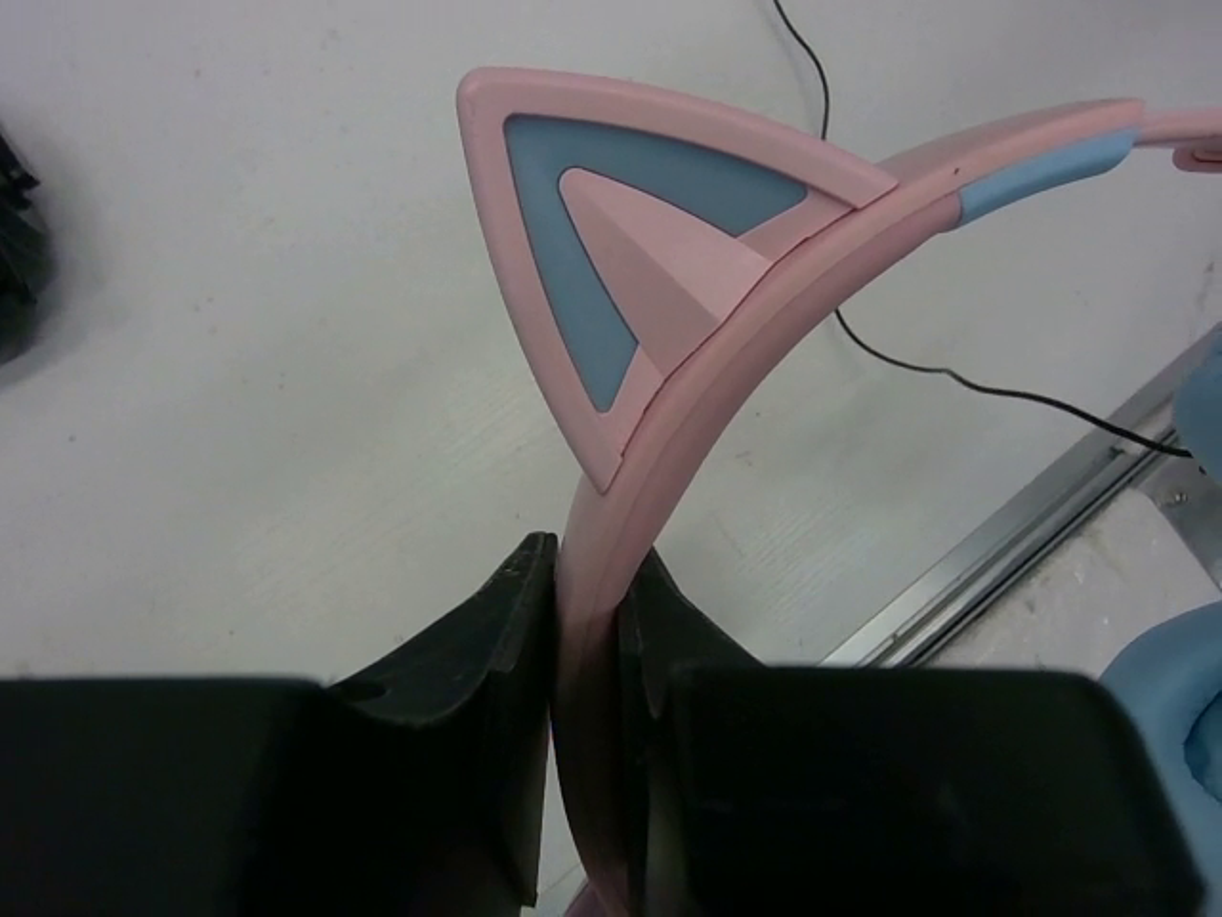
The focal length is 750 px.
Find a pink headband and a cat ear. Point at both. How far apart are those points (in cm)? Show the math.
Pink headband: pixel (600, 176), depth ~ 8.7 cm
Cat ear: pixel (638, 205), depth ~ 8.9 cm
Offset across the image ~ 0.5 cm
Depth offset = 8.9 - 8.7 = 0.2 cm
Distance = sqrt(offset across the image**2 + depth offset**2) = sqrt(0.5**2 + 0.2**2) = 0.5 cm
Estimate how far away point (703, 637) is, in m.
0.09
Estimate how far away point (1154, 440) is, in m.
0.46
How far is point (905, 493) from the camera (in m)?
0.43
